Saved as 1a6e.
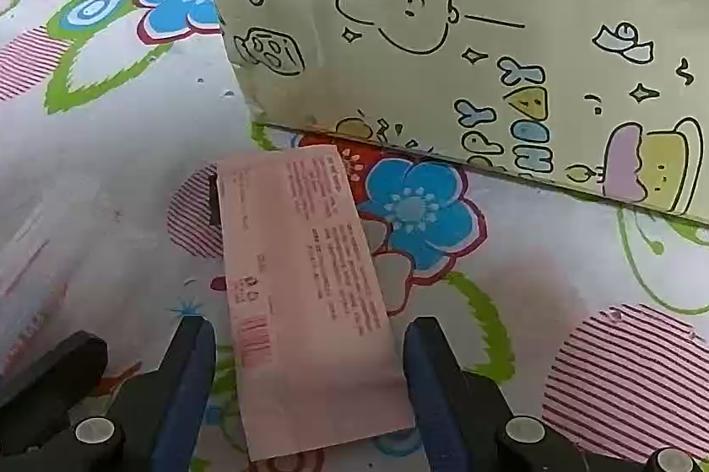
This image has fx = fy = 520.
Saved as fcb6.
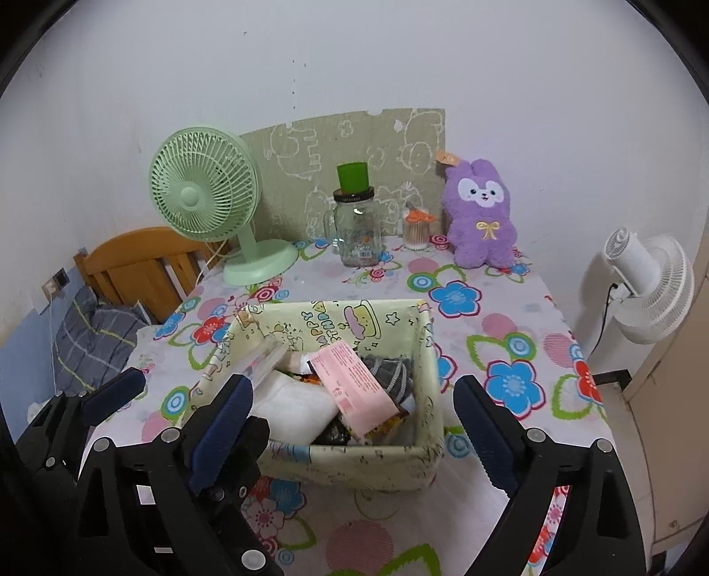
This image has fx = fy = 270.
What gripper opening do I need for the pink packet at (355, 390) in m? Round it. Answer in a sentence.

I'd estimate 0.04 m.

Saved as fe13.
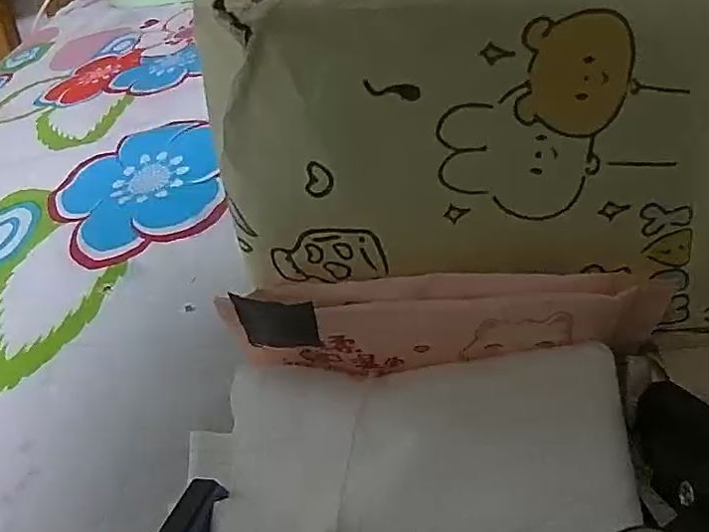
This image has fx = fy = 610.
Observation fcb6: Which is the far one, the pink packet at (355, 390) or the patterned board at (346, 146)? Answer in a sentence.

The patterned board is further away.

